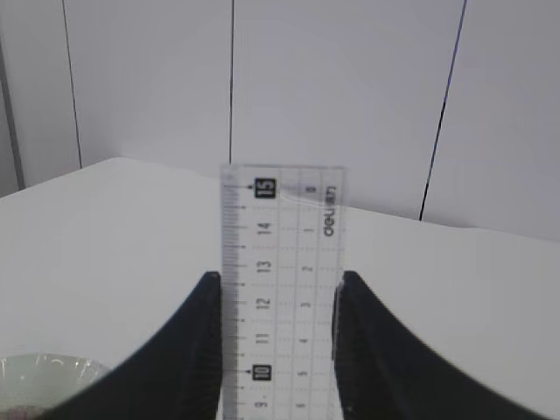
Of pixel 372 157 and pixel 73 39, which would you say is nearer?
pixel 372 157

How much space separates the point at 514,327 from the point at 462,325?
6.2 cm

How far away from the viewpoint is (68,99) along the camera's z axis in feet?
3.421

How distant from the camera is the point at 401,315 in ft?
1.734

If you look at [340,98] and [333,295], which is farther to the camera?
[340,98]

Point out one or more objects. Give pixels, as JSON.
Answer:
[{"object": "clear ruler", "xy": [281, 288]}]

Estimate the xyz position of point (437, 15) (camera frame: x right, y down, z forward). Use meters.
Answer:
(0.257, -0.294, 0.714)

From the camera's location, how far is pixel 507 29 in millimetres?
689

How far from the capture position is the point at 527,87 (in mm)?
707

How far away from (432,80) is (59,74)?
2.751ft

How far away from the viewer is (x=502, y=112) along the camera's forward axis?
2.399 feet

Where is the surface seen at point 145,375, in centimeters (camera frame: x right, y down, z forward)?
(-2.3, 3.0, 7.2)

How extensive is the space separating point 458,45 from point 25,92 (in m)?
1.003

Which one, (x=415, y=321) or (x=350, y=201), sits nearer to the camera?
(x=415, y=321)

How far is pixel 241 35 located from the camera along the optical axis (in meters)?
0.838

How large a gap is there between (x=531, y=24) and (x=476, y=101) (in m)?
0.136

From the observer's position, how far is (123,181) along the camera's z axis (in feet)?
2.938

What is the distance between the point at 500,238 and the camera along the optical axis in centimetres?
74.9
